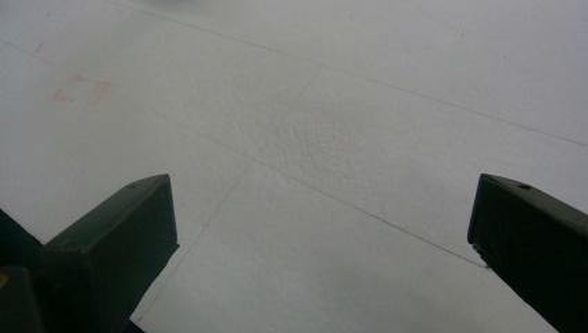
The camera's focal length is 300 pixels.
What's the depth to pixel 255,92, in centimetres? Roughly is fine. 22 cm
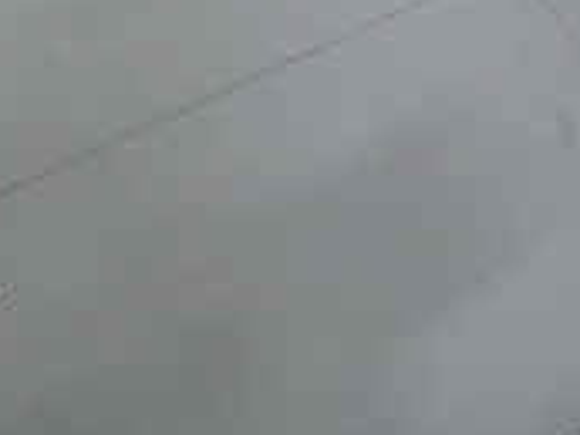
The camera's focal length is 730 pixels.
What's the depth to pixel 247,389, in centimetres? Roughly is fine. 15 cm
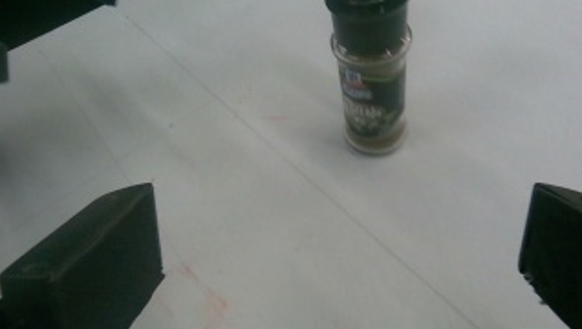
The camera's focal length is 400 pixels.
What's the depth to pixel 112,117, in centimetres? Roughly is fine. 34 cm
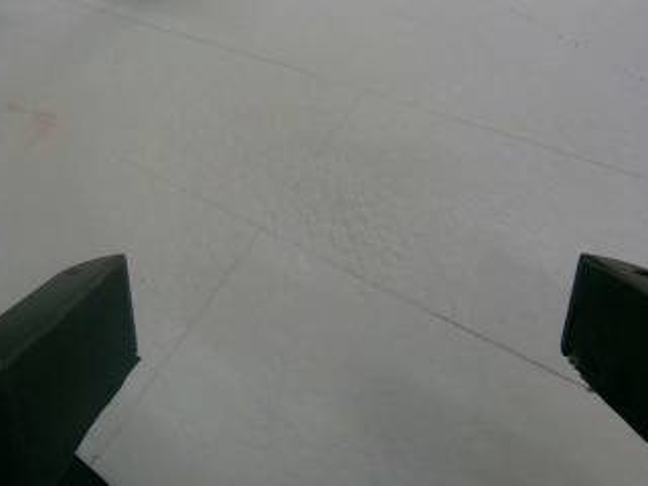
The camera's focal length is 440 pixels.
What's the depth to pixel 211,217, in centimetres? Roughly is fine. 20 cm
